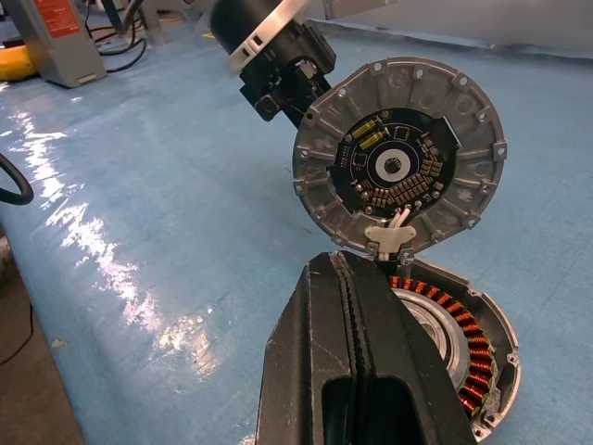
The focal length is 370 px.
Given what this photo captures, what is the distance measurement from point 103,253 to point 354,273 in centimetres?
24.7

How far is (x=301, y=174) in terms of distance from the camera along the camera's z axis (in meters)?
0.179

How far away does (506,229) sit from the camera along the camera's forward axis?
0.248 m

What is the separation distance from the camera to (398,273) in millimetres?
193

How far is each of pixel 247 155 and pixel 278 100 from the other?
0.155 m

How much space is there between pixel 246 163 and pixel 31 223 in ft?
0.646

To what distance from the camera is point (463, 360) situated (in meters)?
0.150

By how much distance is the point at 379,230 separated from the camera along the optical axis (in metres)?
0.185

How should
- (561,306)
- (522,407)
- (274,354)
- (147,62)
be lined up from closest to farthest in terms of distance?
(274,354) < (522,407) < (561,306) < (147,62)

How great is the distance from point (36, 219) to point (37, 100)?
375mm

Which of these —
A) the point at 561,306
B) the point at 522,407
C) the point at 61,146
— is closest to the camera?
the point at 522,407

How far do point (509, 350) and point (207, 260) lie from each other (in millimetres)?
186

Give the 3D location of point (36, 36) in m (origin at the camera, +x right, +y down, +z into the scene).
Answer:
(-0.370, -0.271, 0.526)

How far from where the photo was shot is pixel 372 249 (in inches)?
7.49

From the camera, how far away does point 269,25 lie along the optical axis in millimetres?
196

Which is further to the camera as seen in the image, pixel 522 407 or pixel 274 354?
pixel 522 407

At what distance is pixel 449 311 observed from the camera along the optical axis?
0.562 ft

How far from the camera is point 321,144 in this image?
0.170 m

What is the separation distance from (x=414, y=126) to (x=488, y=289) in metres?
0.112

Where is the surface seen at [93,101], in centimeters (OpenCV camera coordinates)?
(-29.9, -18.3, 54.8)

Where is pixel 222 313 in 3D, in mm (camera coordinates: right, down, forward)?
(-41, 54, 219)

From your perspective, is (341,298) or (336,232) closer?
(341,298)

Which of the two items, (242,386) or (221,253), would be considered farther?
(221,253)
